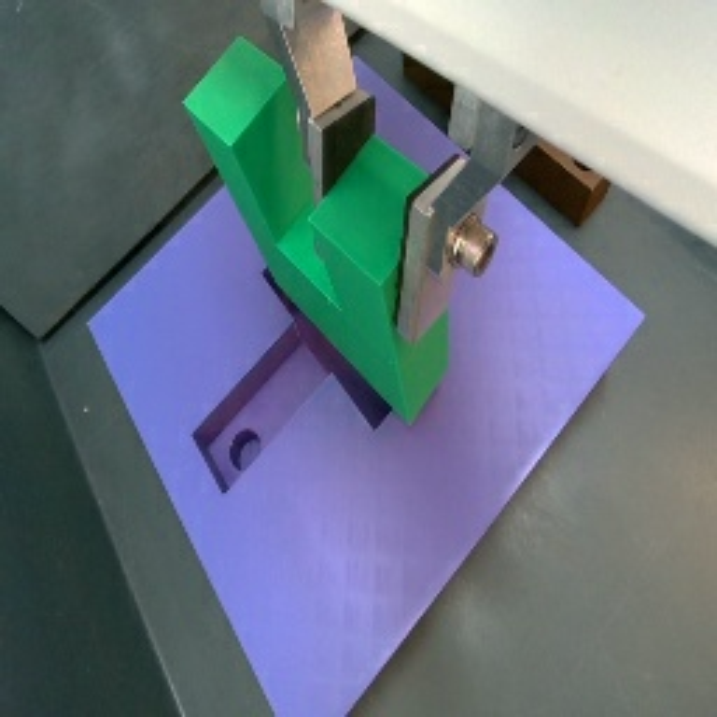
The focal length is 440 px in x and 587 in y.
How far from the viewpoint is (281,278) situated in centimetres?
22.4

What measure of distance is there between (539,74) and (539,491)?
226 millimetres

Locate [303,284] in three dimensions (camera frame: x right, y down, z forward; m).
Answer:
(-0.020, -0.026, 0.194)

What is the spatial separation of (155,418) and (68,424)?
120 millimetres

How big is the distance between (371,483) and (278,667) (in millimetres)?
76

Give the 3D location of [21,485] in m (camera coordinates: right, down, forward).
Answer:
(-0.195, 0.055, 0.258)

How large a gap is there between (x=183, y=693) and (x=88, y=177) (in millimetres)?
285

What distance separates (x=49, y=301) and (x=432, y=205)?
345 millimetres

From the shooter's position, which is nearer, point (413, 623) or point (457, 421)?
point (413, 623)

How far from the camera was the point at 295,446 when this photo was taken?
0.23m

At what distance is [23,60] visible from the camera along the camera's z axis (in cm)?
30.8

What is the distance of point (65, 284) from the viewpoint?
343 millimetres

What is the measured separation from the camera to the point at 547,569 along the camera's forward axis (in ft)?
0.79

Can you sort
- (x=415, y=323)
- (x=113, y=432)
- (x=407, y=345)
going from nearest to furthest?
(x=415, y=323) < (x=407, y=345) < (x=113, y=432)

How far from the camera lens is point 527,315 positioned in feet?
0.76

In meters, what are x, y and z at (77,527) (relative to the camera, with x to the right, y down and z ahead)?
(-0.171, 0.078, 0.272)

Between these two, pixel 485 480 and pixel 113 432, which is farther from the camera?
pixel 113 432

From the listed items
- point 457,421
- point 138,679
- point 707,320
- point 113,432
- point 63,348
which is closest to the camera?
point 457,421

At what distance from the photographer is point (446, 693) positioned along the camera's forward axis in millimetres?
230

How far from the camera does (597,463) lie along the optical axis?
9.99 inches

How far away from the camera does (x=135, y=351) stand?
0.27 meters

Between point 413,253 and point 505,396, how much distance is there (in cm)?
12.5
